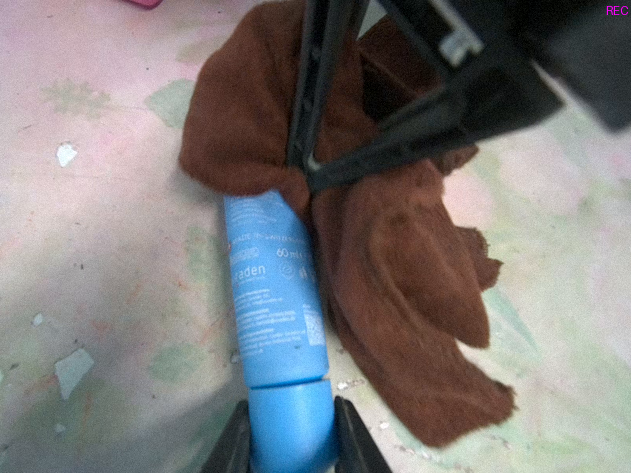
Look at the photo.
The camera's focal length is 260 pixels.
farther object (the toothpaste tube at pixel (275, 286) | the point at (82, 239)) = The point at (82, 239)
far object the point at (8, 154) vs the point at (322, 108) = The point at (8, 154)
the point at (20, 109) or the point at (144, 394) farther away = The point at (20, 109)
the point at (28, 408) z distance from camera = 3.4 inches
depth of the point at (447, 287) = 3.3 inches
